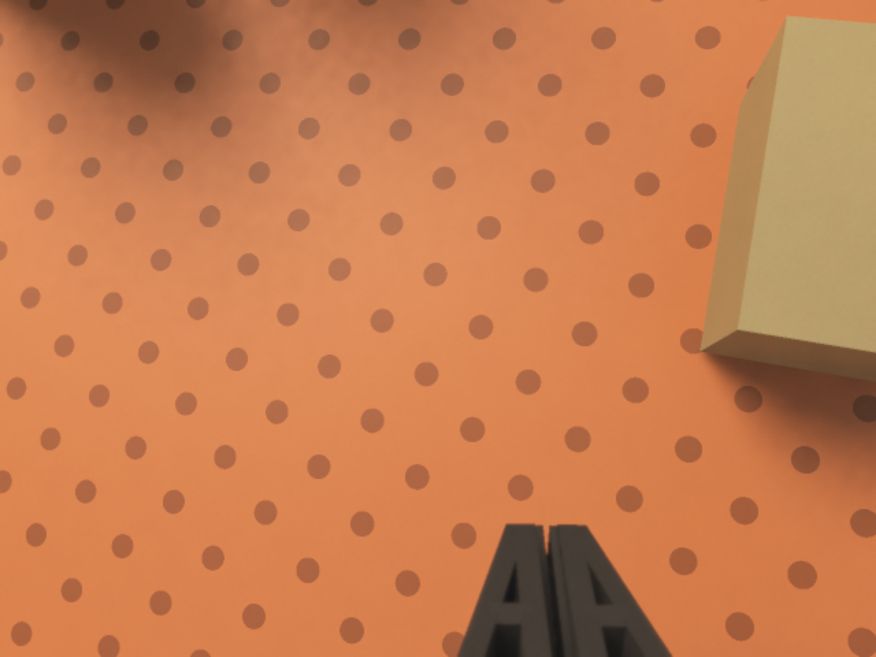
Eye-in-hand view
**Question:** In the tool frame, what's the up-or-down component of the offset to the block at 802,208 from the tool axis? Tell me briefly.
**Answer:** Should be 2.6 centimeters up.

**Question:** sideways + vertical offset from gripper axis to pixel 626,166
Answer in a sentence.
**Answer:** The offset is 2.9 centimeters right and 1.8 centimeters up.

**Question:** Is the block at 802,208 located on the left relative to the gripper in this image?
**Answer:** Nope.

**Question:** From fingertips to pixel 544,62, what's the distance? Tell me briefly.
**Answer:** Around 14.0 centimeters to pixel 544,62.

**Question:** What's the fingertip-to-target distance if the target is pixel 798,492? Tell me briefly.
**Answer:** Around 10.0 centimeters to pixel 798,492.

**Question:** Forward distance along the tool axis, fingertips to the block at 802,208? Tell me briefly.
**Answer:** Around 6.3 centimeters to go.

